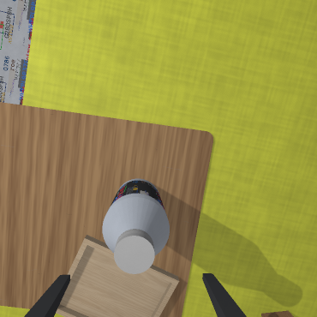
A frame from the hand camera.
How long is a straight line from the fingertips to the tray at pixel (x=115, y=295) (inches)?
9
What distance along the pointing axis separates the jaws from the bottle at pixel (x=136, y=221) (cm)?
4
